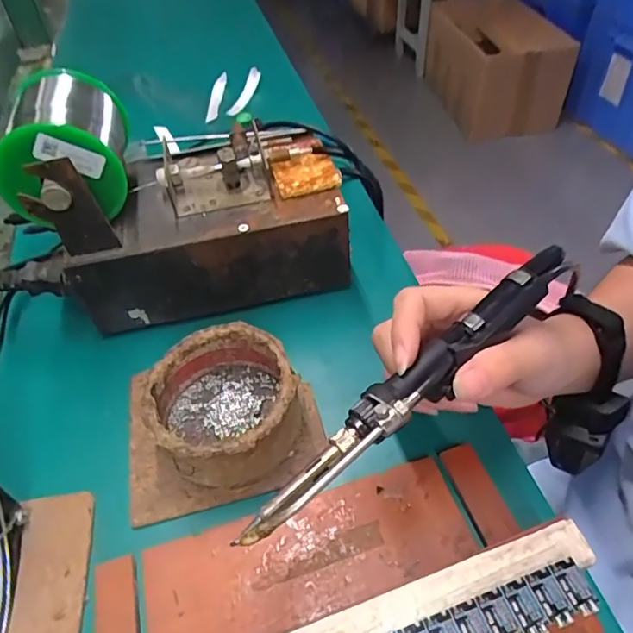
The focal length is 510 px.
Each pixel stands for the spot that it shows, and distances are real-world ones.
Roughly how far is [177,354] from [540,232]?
212.2 cm

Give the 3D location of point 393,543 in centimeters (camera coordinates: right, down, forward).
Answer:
(3.7, 10.9, 24.8)

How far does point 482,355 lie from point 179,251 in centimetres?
18.8

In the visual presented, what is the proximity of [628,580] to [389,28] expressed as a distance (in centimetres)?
270.7

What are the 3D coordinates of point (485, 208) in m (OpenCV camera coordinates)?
(0.700, -0.449, 2.133)

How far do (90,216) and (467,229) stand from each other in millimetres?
2013

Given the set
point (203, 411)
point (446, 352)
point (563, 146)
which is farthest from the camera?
point (563, 146)

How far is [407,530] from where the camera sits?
251 mm

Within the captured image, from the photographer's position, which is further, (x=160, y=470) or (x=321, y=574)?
(x=160, y=470)

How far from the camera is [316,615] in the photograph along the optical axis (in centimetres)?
22.9

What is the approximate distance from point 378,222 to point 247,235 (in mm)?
188

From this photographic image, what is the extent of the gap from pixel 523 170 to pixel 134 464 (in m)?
2.120

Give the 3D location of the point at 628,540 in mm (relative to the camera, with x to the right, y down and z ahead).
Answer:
(195, 140, 322)

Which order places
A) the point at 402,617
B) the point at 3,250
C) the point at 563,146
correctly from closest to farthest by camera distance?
the point at 402,617 < the point at 3,250 < the point at 563,146

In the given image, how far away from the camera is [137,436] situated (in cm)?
30.1

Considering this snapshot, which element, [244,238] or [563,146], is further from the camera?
[563,146]

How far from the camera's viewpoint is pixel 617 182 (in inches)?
80.59

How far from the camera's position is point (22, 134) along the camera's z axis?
272 millimetres

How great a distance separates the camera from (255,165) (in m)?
0.346

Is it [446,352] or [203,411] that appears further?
[203,411]

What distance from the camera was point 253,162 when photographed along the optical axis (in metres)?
0.346

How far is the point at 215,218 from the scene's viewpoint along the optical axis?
32.8 cm

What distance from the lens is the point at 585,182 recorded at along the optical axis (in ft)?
6.771
